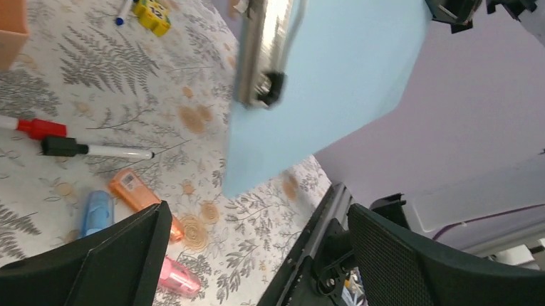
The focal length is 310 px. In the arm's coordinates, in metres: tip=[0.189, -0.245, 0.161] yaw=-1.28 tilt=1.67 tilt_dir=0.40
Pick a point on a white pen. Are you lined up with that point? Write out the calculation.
White pen: at (59, 146)
Going straight down, the gripper lands at: (98, 303)
Error right in the image ≈ -0.082 m
Error up in the image ≈ 0.093 m
Image right, in the arm's axes = (cos(yaw), sin(yaw)) = (cos(-1.28), sin(-1.28)) = (0.287, -0.958)
Image up, in the arm's axes = (-sin(yaw), cos(yaw)) = (0.958, 0.287)
Move = error right × image right + error up × image up = -0.082 × (0.287, -0.958) + 0.093 × (0.958, 0.287) = (0.066, 0.105) m
New position = tip + move = (0.189, -0.245) + (0.066, 0.105) = (0.255, -0.140) m
Length of the move = √(0.066² + 0.105²) = 0.124 m
Lined up (within 0.02 m)? 0.124 ≥ 0.02, so no
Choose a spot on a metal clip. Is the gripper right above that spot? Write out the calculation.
Metal clip: at (267, 40)
Going straight down, the gripper lands at: (98, 303)
Error right in the image ≈ -0.045 m (as if seen from straight overhead; perspective puts the point's pixel right of the landing spot)
Error up in the image ≈ 0.042 m
Image right, in the arm's axes = (cos(yaw), sin(yaw)) = (cos(-1.28), sin(-1.28)) = (0.287, -0.958)
Image up, in the arm's axes = (-sin(yaw), cos(yaw)) = (0.958, 0.287)
Move = error right × image right + error up × image up = -0.045 × (0.287, -0.958) + 0.042 × (0.958, 0.287) = (0.027, 0.055) m
New position = tip + move = (0.189, -0.245) + (0.027, 0.055) = (0.216, -0.190) m
Length of the move = √(0.027² + 0.055²) = 0.061 m
Lined up (within 0.02 m)? 0.061 ≥ 0.02, so no
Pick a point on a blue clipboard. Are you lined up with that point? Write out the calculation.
Blue clipboard: at (361, 33)
Going straight down, the gripper lands at: (98, 303)
Error right in the image ≈ 0.018 m
Error up in the image ≈ 0.127 m
Image right, in the arm's axes = (cos(yaw), sin(yaw)) = (cos(-1.28), sin(-1.28)) = (0.287, -0.958)
Image up, in the arm's axes = (-sin(yaw), cos(yaw)) = (0.958, 0.287)
Move = error right × image right + error up × image up = 0.018 × (0.287, -0.958) + 0.127 × (0.958, 0.287) = (0.127, 0.019) m
New position = tip + move = (0.189, -0.245) + (0.127, 0.019) = (0.316, -0.226) m
Length of the move = √(0.127² + 0.019²) = 0.128 m
Lined up (within 0.02 m)? 0.128 ≥ 0.02, so no
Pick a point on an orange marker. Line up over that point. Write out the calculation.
Orange marker: at (128, 188)
Going straight down, the gripper lands at: (98, 303)
Error right in the image ≈ -0.019 m (as if seen from straight overhead; perspective puts the point's pixel right of the landing spot)
Error up in the image ≈ 0.093 m
Image right, in the arm's axes = (cos(yaw), sin(yaw)) = (cos(-1.28), sin(-1.28)) = (0.287, -0.958)
Image up, in the arm's axes = (-sin(yaw), cos(yaw)) = (0.958, 0.287)
Move = error right × image right + error up × image up = -0.019 × (0.287, -0.958) + 0.093 × (0.958, 0.287) = (0.084, 0.045) m
New position = tip + move = (0.189, -0.245) + (0.084, 0.045) = (0.273, -0.200) m
Length of the move = √(0.084² + 0.045²) = 0.095 m
Lined up already (within 0.02 m)? 0.095 ≥ 0.02, so no
